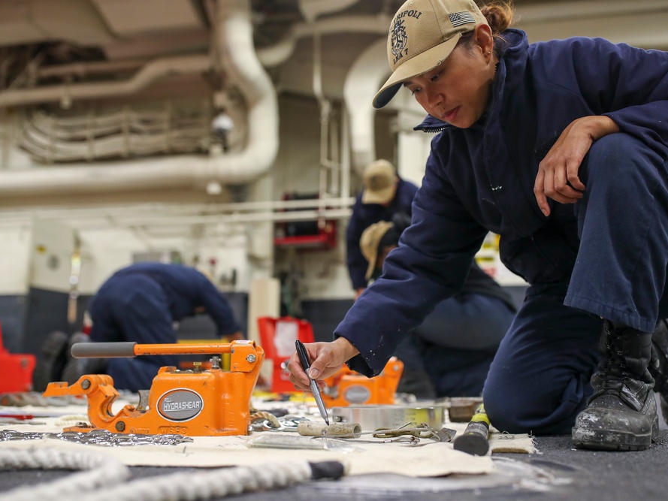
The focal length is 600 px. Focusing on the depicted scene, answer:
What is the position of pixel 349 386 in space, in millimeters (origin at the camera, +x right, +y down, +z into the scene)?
(52, 467, 2052)

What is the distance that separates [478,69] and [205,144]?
5084 millimetres

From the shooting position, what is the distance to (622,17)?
194 inches

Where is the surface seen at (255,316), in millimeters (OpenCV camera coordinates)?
(-702, 589, 5335)

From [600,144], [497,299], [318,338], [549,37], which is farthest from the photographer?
[318,338]

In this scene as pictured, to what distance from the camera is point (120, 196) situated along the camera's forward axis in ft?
20.8

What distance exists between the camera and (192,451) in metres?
0.94

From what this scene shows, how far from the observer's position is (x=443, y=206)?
1.36 meters

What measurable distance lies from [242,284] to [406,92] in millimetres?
2322

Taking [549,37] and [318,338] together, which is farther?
[318,338]

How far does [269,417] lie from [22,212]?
587 cm

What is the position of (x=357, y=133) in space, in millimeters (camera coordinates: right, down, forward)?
(202, -1013, 5170)

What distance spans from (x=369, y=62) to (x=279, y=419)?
4.23 meters

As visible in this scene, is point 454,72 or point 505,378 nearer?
point 454,72

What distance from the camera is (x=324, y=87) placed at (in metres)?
5.97

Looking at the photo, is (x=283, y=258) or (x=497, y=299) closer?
(x=497, y=299)

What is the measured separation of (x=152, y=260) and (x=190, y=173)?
3.38 ft

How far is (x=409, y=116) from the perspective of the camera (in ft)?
17.9

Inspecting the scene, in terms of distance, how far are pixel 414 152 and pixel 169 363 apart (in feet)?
10.6

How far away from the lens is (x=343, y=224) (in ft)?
20.0

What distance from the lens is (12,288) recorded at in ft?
18.2

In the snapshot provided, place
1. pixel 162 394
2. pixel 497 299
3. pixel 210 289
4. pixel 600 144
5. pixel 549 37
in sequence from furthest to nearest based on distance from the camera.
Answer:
pixel 549 37 → pixel 210 289 → pixel 497 299 → pixel 162 394 → pixel 600 144

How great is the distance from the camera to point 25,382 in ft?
12.0
